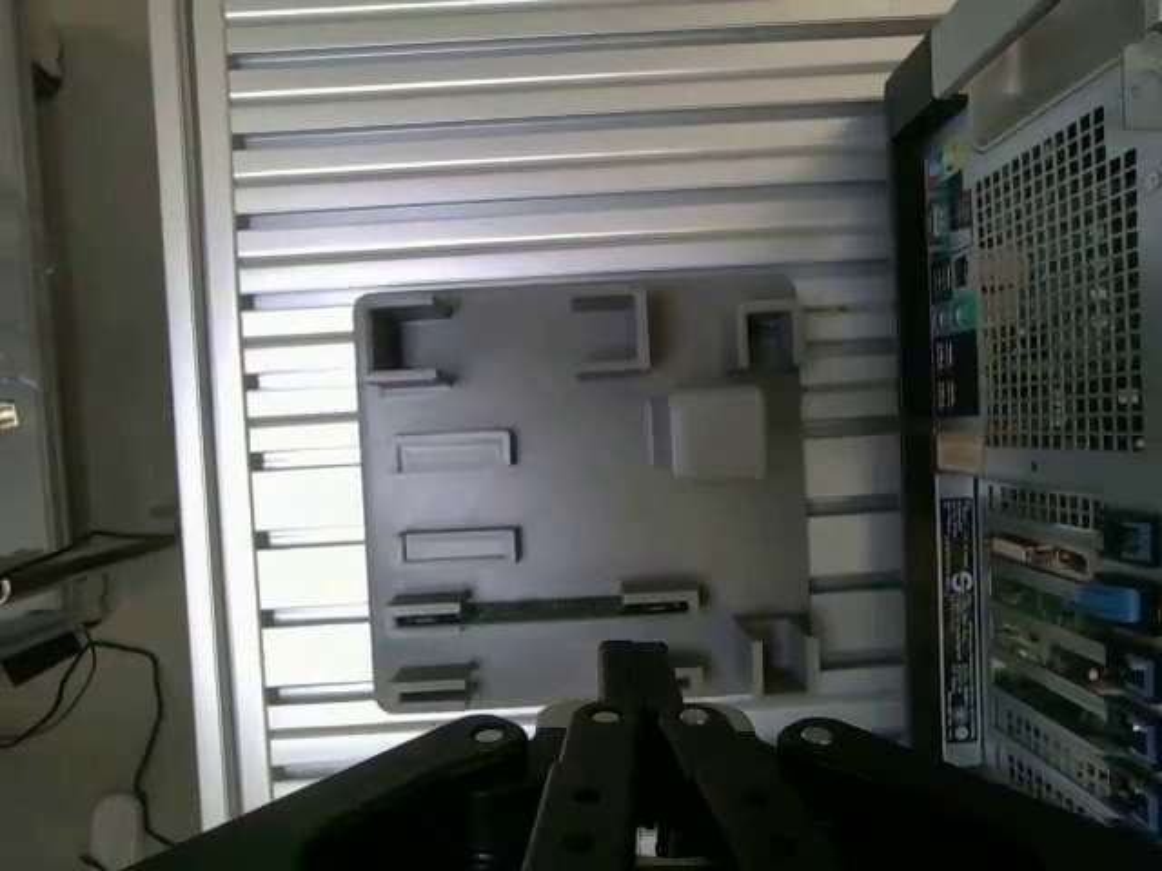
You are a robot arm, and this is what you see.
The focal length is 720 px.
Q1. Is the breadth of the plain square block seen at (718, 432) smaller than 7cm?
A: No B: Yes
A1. B: Yes

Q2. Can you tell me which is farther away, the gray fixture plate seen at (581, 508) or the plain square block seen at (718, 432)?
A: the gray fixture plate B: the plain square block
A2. A: the gray fixture plate

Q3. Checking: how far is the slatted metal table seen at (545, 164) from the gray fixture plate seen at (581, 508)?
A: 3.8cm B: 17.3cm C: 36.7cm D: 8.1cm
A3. B: 17.3cm

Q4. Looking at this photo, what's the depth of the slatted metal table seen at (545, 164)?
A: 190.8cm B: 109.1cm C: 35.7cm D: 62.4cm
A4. C: 35.7cm

